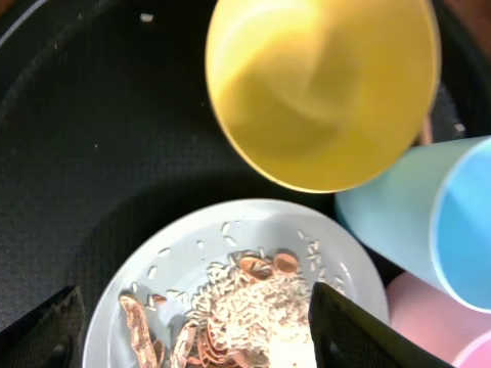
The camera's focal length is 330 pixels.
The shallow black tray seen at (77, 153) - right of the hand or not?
no
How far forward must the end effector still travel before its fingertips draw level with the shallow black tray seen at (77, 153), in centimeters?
10 centimeters
